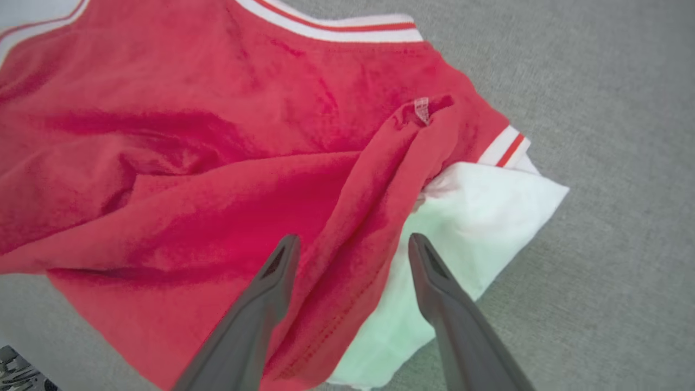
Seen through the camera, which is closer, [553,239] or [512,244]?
[512,244]

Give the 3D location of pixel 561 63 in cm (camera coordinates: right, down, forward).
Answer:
(13.3, -8.1, 16.2)

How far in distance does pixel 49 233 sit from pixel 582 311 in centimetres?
29.2

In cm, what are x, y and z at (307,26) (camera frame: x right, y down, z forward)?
(-2.3, -9.9, 15.9)

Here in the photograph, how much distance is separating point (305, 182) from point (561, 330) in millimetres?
156

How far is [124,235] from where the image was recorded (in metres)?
0.129

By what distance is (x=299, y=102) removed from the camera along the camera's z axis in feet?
0.489

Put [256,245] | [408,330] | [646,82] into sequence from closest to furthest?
[408,330] → [256,245] → [646,82]

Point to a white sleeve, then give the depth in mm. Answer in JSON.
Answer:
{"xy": [478, 217], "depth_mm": 124}

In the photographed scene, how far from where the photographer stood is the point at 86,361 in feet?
0.546

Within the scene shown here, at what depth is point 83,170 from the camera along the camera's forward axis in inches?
5.59

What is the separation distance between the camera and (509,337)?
0.141m

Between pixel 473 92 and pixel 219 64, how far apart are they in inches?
5.62

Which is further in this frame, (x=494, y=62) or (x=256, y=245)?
(x=494, y=62)

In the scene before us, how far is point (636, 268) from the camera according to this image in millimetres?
141

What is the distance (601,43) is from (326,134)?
7.48 inches

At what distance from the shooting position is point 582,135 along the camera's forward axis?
0.153 metres

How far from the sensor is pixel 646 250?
14.3cm
